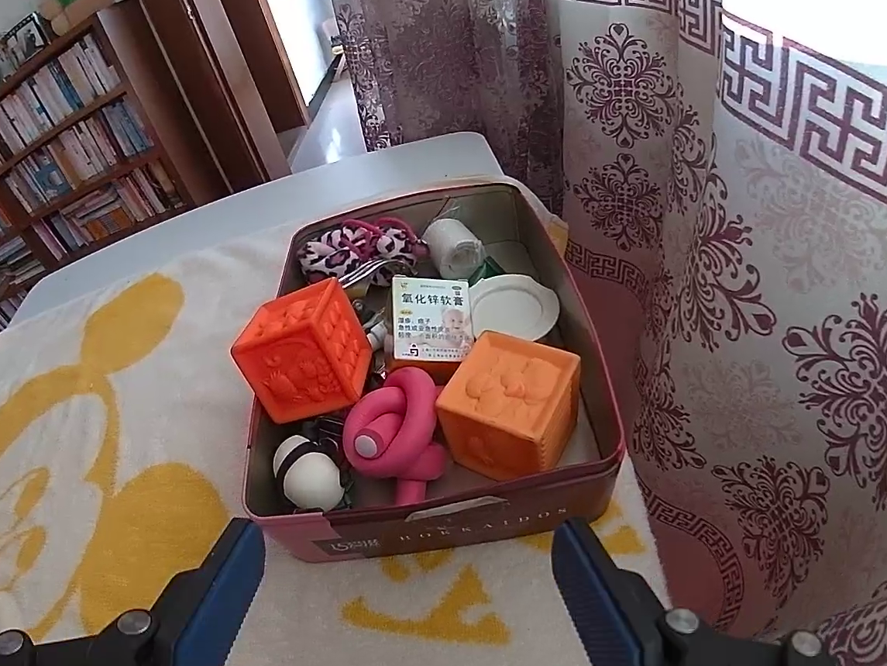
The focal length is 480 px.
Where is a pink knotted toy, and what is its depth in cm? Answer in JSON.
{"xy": [387, 432], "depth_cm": 23.1}
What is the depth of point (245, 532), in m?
0.104
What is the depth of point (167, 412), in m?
0.345
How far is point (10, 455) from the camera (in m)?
0.370
